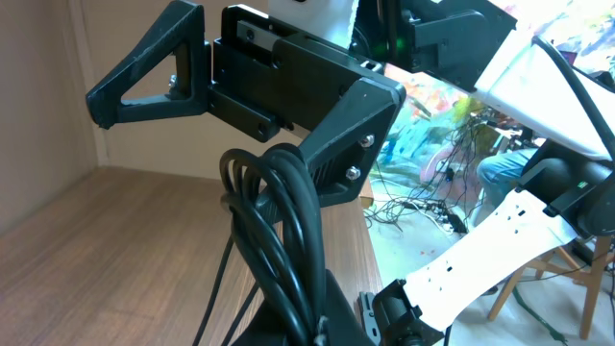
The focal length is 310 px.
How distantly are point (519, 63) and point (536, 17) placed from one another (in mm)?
2394

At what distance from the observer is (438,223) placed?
2446 mm

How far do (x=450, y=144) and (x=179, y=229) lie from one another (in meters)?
2.31

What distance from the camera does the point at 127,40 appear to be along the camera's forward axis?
77.6 cm

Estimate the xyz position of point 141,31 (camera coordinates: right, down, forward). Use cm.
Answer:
(-41.3, -35.4, 76.5)

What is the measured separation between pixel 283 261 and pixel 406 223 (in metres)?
2.47

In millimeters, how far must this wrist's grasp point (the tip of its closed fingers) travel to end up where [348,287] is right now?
584

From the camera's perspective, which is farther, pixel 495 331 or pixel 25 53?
pixel 495 331

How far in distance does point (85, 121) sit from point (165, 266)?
0.52 m

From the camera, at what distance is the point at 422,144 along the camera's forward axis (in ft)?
8.29

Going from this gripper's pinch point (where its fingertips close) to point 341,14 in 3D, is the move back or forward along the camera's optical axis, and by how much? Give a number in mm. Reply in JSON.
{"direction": "forward", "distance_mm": 59}

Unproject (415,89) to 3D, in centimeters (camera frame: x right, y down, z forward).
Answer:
(81.3, -63.5, 234.6)

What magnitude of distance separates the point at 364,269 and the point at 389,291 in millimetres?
263

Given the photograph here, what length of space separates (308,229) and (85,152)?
3.310 ft

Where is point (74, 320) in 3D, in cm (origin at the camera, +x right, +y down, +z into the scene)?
(-37.6, 23.6, 49.6)

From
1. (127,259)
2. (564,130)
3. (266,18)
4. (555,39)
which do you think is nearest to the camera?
(266,18)

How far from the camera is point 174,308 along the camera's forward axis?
53.9 cm

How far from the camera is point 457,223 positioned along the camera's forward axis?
7.779ft

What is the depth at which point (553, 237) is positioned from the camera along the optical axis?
1.110 ft

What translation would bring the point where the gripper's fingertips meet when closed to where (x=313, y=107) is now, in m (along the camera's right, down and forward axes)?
(0.004, -0.070, 0.075)

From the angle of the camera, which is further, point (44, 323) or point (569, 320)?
point (569, 320)

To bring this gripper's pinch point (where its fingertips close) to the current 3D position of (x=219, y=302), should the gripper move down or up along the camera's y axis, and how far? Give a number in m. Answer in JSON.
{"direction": "down", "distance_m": 0.199}

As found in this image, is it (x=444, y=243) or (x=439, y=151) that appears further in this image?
(x=439, y=151)

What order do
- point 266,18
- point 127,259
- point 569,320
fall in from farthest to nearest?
1. point 569,320
2. point 127,259
3. point 266,18

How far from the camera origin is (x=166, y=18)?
0.16 m

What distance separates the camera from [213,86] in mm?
199

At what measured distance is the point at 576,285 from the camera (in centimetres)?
200.0
